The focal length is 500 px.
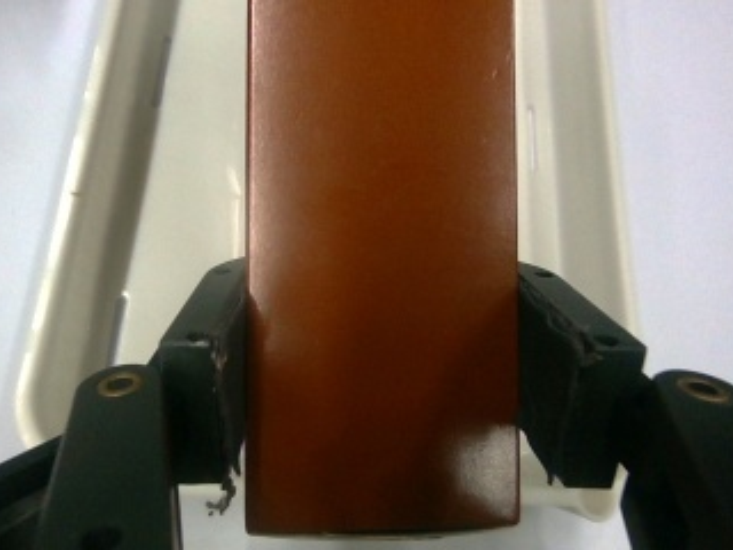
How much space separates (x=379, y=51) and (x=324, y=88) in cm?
1.2

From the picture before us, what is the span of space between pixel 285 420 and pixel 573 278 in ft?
0.56

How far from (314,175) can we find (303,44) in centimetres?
2.4

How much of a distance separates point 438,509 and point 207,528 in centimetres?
12.0

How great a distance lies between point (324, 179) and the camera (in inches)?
3.44

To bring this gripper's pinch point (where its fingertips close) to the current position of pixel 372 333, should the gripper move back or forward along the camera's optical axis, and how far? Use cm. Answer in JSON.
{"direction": "back", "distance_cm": 2.5}

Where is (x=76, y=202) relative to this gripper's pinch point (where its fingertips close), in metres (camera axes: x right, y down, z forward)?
(-0.091, -0.031, 0.037)

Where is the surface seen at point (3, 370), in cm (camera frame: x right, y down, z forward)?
(-12.7, 3.3, 16.4)

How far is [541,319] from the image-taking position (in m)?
0.08

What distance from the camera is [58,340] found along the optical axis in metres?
0.15

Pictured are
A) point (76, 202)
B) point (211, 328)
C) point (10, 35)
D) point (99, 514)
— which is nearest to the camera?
point (99, 514)

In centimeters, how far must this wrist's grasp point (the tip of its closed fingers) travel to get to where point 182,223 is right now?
11.1

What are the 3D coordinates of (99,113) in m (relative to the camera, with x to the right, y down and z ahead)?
(-0.090, -0.055, 0.161)

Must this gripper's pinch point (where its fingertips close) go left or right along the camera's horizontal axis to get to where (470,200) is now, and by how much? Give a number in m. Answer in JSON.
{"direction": "right", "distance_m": 0.019}

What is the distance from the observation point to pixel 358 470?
8.6 cm

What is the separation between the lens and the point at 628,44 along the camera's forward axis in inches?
11.02

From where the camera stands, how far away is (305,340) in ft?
0.28

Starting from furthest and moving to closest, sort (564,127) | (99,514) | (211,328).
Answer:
(564,127) → (211,328) → (99,514)

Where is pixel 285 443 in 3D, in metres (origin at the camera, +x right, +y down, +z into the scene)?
(-0.014, 0.029, 0.085)

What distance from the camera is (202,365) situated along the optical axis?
0.225 ft

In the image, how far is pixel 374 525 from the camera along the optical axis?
8.5 cm

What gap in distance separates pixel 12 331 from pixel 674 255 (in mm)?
291

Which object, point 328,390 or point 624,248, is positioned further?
point 624,248

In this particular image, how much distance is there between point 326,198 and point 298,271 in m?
0.01

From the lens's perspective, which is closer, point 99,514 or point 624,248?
point 99,514

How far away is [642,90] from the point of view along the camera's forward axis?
27.4 cm
